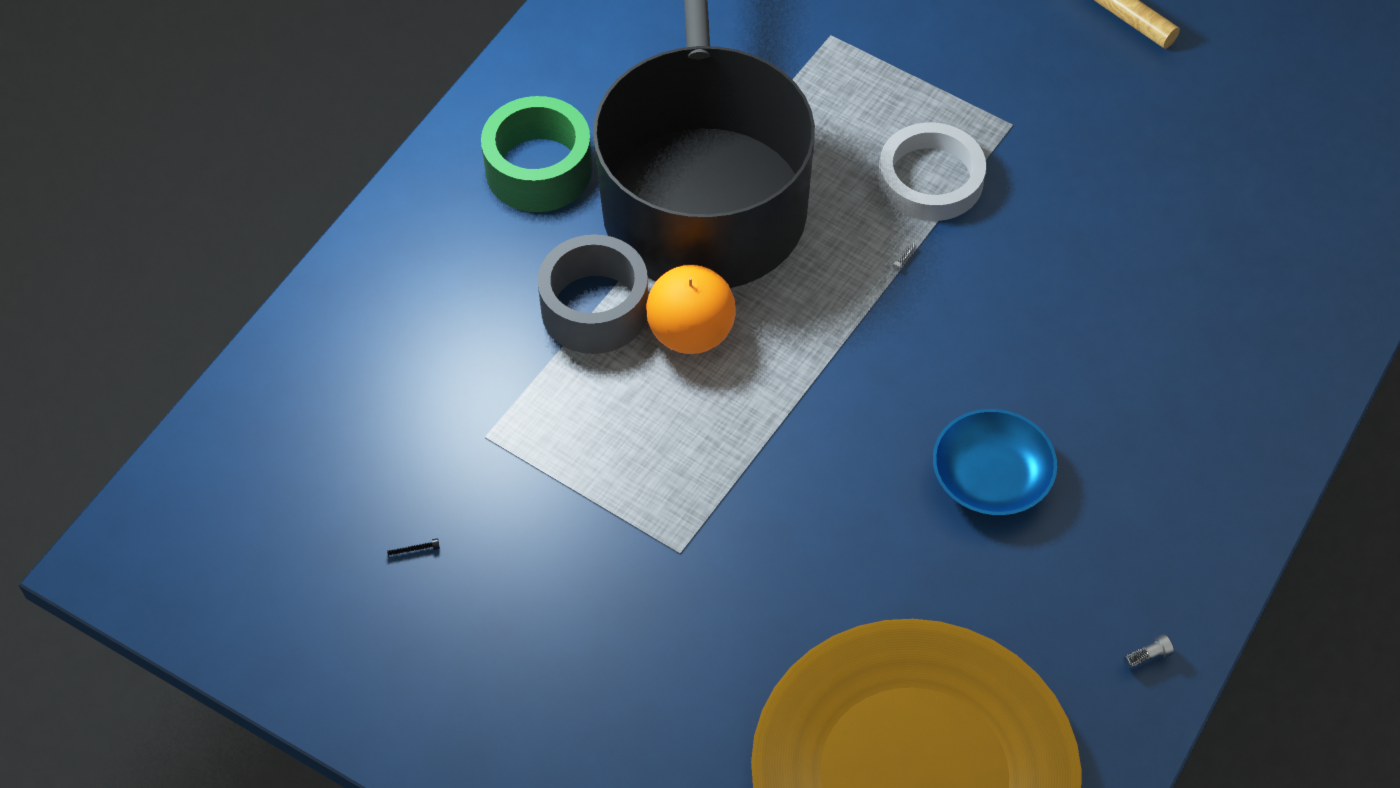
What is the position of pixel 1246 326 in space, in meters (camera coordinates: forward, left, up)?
(1.961, -0.498, 0.061)

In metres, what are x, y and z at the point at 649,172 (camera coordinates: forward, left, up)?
(2.057, 0.048, 0.212)

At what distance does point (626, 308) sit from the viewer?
1.92 metres

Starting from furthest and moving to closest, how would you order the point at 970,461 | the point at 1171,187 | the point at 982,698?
the point at 1171,187, the point at 970,461, the point at 982,698

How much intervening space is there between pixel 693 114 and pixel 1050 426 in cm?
46.4

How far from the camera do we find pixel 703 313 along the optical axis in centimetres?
189.2

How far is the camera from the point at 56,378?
8.775 ft

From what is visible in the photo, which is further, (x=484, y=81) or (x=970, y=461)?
(x=484, y=81)

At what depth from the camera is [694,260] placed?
6.379ft

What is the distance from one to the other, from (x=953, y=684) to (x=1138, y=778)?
0.539 feet

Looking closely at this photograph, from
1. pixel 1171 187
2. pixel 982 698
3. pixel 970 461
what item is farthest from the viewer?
pixel 1171 187

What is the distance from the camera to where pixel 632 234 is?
1.95m

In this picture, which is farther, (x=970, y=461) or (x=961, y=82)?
(x=961, y=82)

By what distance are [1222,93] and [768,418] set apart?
588mm

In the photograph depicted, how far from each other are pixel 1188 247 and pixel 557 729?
29.53 inches

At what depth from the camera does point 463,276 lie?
199.8 cm

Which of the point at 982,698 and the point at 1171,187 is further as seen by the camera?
the point at 1171,187

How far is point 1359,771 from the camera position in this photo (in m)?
2.38

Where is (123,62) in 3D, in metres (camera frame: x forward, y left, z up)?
(2.958, 0.792, 0.455)

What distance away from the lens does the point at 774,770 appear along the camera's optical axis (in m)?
1.71

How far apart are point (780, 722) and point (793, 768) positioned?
3.9 cm

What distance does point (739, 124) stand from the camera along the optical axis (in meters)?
2.07

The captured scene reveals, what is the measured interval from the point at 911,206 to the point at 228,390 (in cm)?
65.0
